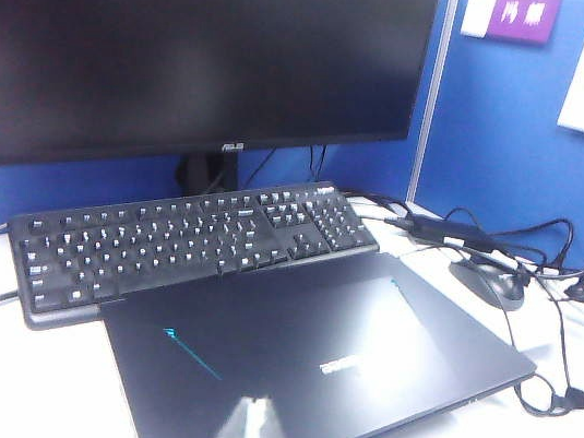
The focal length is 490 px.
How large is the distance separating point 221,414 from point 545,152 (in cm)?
65.6

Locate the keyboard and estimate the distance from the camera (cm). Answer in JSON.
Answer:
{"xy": [179, 241], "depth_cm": 59.8}

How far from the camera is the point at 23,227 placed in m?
0.554

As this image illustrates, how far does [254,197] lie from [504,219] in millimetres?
451

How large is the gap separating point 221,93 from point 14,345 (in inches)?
13.28

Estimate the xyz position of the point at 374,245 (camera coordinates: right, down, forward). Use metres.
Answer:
(0.116, 0.037, 0.692)

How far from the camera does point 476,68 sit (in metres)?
0.862

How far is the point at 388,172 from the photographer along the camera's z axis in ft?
3.175

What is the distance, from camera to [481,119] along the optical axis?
868 mm

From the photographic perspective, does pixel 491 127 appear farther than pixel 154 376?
Yes

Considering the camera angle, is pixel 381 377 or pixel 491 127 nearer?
pixel 381 377

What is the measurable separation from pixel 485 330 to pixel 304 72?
0.375m

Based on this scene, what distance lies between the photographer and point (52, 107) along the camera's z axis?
1.645ft

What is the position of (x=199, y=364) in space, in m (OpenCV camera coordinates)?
(-0.079, 0.124, 0.429)

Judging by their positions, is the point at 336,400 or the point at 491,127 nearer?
the point at 336,400

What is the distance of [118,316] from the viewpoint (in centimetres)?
47.6

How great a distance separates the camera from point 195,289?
52.8 centimetres

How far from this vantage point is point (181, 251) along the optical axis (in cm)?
58.7
